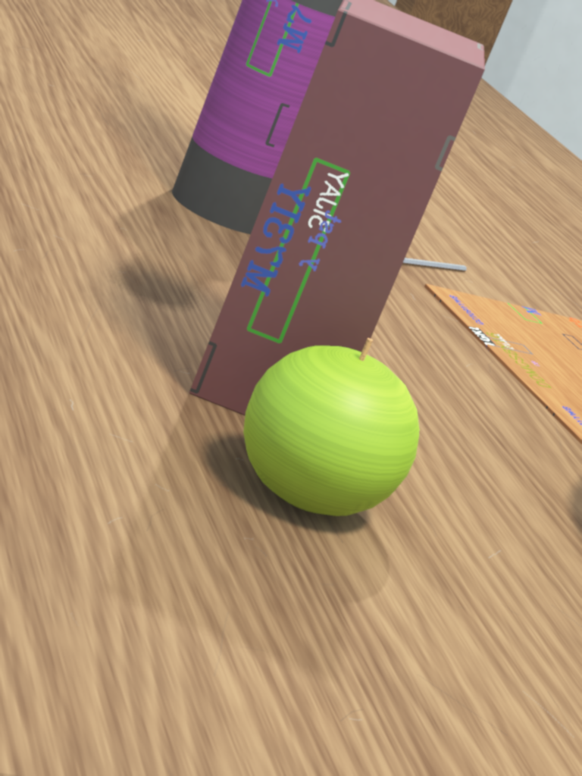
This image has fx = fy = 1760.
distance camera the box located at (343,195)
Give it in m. ~0.816 m
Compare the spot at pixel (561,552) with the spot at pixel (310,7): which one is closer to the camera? The spot at pixel (561,552)
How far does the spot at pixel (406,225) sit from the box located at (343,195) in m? ~0.033 m
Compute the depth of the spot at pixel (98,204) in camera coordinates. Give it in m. ~1.076 m
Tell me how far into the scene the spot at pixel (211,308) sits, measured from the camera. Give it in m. ~0.982 m
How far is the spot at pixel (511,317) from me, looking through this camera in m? ~1.185 m
